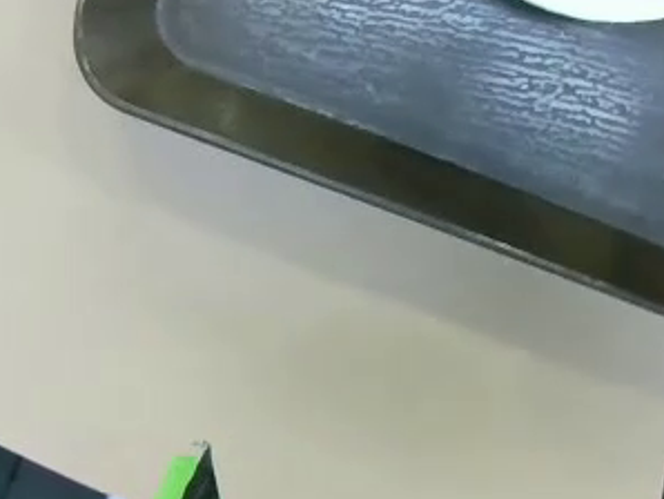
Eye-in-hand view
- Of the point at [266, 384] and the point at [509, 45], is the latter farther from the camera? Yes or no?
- No
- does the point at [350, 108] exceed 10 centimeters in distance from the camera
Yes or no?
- Yes
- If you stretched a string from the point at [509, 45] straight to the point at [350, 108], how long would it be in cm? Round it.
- Roughly 6 centimeters
